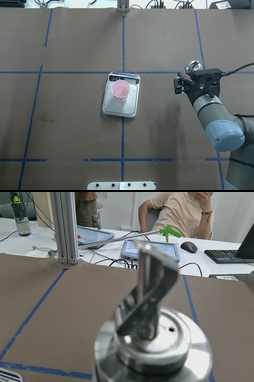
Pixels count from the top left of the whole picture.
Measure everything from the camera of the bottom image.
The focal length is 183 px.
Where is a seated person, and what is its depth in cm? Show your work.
Location: (178, 209)
Edges: (138, 215), (213, 215)
Size in pixels = 213 - 138 = 75 px
Physical size ≈ 62.0 cm
Distance = focal length * physical size / size in pixels = 183 * 62.0 / 75 = 151.3 cm
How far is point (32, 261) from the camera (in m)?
0.637
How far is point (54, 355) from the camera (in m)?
0.353
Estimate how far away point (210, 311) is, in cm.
49.3
